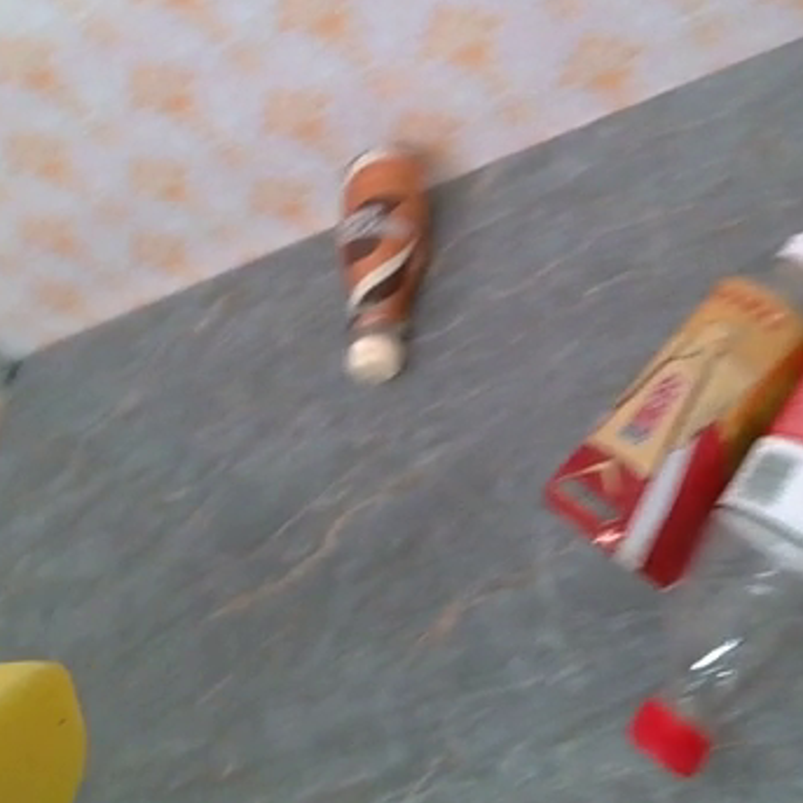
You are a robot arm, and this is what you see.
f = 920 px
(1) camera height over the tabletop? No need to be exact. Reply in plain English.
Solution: It's 398 mm up.
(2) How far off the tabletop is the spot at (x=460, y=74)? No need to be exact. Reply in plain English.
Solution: Its height is 72 mm.
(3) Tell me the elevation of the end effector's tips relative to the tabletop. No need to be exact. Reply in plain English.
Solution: The drop is 314 mm.
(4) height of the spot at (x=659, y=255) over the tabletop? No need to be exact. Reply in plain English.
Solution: It's 0 mm up.
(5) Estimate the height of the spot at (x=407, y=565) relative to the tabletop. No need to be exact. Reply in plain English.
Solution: Its height is 0 mm.
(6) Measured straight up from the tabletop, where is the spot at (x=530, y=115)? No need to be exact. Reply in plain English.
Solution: It's 20 mm up.
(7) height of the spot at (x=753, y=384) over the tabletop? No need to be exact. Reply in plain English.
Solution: It's 52 mm up.
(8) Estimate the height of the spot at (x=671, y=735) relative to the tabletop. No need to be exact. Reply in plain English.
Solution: Its height is 46 mm.
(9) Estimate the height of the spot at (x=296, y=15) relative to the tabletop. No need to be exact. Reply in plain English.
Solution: It's 161 mm up.
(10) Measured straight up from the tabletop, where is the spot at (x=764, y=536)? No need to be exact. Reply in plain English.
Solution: Its height is 55 mm.
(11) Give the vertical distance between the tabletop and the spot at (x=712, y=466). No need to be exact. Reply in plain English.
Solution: Its height is 48 mm.
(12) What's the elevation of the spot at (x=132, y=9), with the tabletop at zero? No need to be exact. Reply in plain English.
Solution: Its height is 215 mm.
